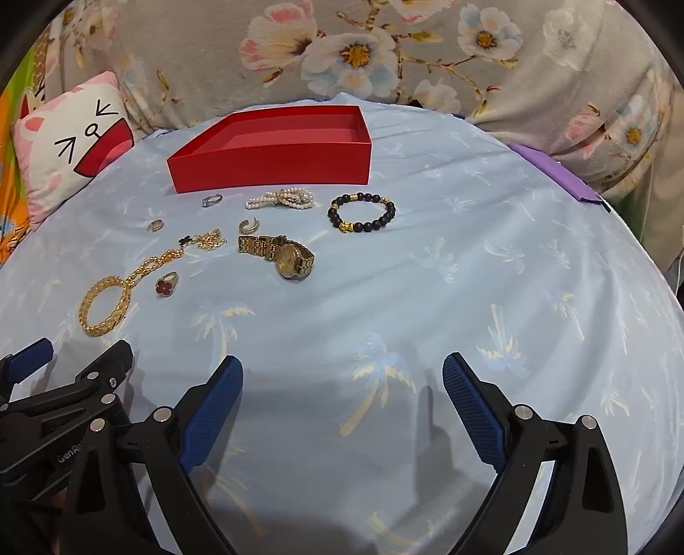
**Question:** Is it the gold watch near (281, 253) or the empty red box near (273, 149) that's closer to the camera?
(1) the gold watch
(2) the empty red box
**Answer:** 1

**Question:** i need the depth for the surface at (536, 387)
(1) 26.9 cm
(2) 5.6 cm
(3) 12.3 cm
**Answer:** 3

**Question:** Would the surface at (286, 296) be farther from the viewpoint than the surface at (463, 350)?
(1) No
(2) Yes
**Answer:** 2

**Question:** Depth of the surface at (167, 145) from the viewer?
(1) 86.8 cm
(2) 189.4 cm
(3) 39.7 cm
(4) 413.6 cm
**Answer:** 3

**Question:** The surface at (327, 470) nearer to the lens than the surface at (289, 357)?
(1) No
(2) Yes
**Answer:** 2

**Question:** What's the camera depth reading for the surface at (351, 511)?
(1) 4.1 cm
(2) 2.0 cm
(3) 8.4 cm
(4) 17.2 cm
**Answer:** 3

